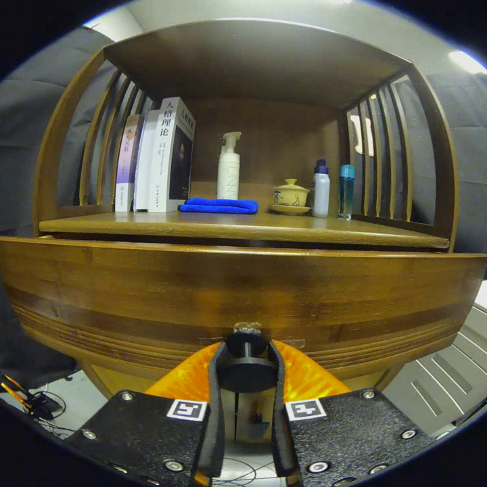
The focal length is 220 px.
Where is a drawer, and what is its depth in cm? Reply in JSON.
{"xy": [241, 297], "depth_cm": 14.8}
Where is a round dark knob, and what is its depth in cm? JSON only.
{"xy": [247, 362], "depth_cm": 11.1}
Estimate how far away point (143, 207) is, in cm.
37.4
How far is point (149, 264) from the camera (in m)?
0.141
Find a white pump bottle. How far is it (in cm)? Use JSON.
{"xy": [228, 169], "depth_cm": 41.2}
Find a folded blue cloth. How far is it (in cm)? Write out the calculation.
Pixel: (219, 205)
Opposite edges: (182, 204), (258, 207)
Span in the image = sqrt((258 - 182)**2 + (207 - 204)**2) = 76 px
Physical span ~ 13.8 cm
Distance = focal length * physical span / span in the image = 220 * 13.8 / 76 = 39.9 cm
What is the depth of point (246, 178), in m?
0.519
